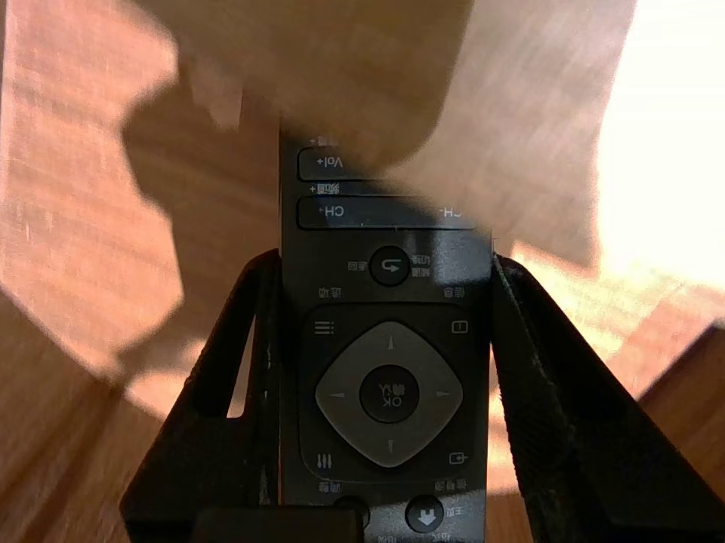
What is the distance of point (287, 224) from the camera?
0.090 metres

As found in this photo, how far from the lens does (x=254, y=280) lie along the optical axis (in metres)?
0.090

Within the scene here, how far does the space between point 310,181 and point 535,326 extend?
4.6 cm

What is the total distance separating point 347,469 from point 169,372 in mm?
145

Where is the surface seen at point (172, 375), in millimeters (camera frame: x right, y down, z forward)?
(-84, 46, 207)

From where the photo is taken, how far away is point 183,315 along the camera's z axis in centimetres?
19.5

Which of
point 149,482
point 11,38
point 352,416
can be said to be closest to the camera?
point 149,482

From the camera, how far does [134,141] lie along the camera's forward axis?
6.41 inches

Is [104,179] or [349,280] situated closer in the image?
[349,280]

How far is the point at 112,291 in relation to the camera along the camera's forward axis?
192 millimetres

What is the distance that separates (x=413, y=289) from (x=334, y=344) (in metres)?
0.018

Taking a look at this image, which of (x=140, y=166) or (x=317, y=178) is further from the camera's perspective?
(x=140, y=166)

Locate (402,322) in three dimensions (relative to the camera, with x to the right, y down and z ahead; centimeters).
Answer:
(0.7, 0.9, 8.9)

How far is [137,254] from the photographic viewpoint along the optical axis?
0.184m

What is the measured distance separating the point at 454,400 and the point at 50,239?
0.172 metres

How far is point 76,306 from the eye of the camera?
19.5 centimetres

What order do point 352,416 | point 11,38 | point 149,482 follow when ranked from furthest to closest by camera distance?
point 11,38
point 352,416
point 149,482

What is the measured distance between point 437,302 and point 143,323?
0.152 meters

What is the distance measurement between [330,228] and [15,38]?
14.6 cm

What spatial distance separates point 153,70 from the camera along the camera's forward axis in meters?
0.155

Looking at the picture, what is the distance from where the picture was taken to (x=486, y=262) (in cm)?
9.1

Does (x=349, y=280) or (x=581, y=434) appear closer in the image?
(x=581, y=434)

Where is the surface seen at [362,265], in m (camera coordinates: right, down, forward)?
(0.000, -0.001, 0.090)
